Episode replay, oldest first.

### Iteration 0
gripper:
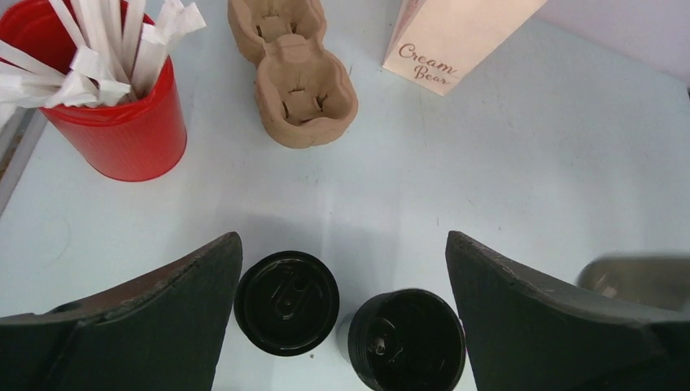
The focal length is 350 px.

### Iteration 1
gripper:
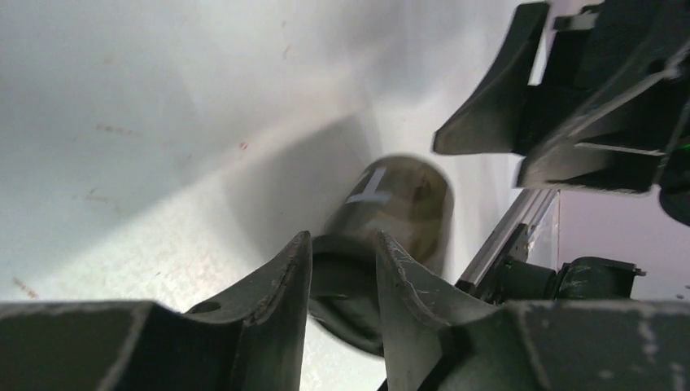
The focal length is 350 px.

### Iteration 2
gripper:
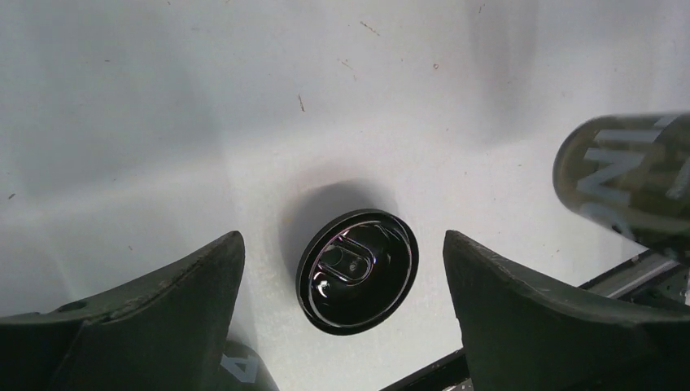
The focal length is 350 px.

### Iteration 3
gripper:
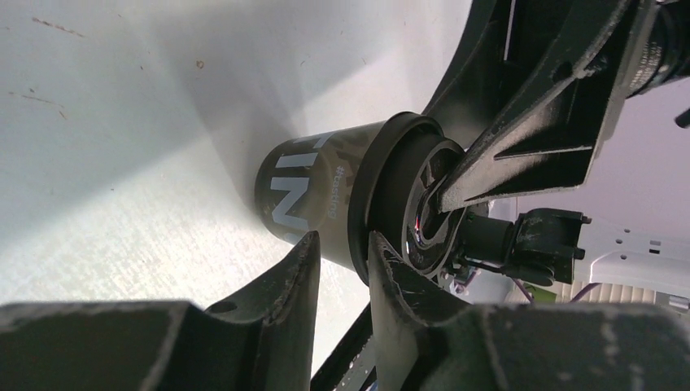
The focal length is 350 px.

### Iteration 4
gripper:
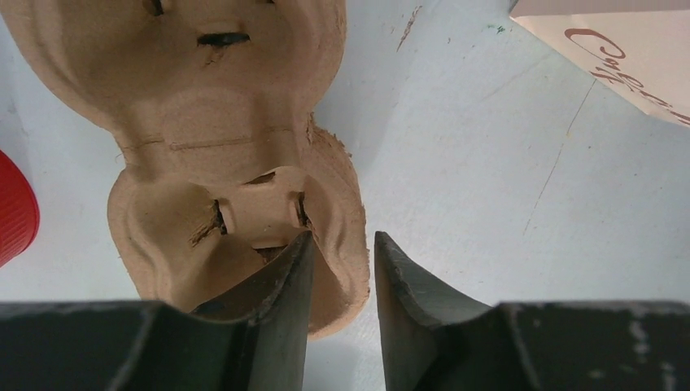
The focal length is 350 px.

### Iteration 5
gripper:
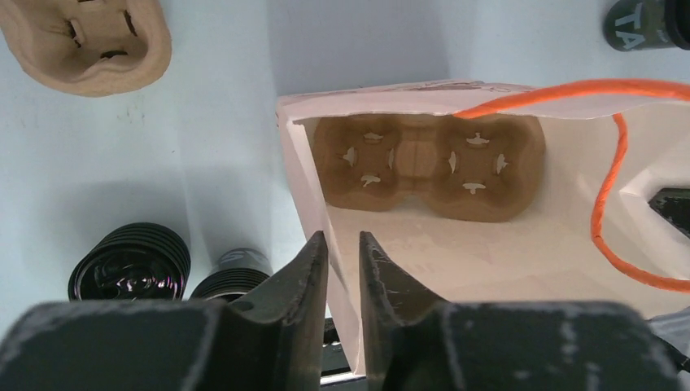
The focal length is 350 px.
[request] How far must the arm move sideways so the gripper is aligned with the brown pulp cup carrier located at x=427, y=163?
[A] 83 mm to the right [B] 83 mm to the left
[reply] A
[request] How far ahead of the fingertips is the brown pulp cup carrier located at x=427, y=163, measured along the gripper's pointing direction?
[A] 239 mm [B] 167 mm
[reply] B
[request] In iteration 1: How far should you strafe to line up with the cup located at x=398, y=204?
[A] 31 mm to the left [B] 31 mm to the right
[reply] B
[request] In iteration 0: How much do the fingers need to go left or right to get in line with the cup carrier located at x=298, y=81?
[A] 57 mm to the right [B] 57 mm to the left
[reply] B
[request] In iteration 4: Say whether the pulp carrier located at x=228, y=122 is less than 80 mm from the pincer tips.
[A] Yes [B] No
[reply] A
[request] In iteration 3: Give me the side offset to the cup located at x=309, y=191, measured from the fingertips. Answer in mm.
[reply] 17 mm to the left
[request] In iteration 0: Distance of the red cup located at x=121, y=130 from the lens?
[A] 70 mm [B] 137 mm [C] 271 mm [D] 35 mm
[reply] C
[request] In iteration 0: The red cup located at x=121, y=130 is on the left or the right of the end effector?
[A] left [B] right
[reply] A
